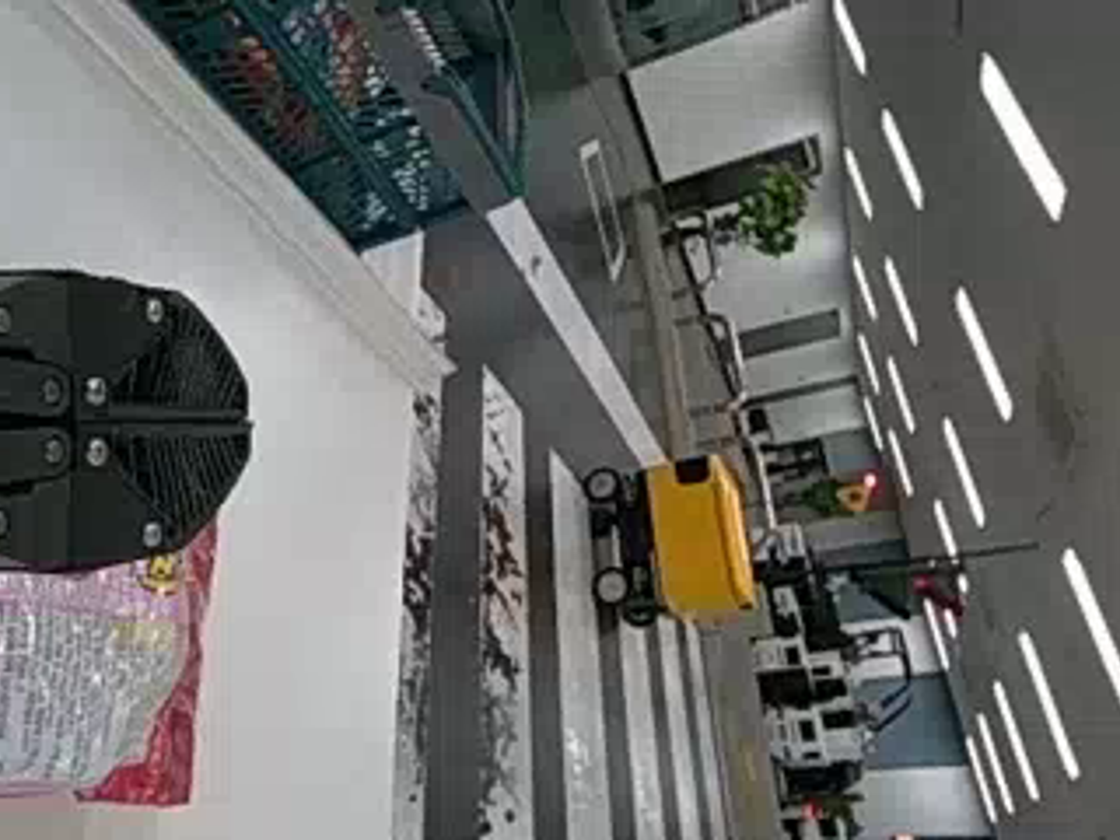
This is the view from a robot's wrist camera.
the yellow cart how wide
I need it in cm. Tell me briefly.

About 60 centimeters.

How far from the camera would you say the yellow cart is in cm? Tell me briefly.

369 centimeters or so.

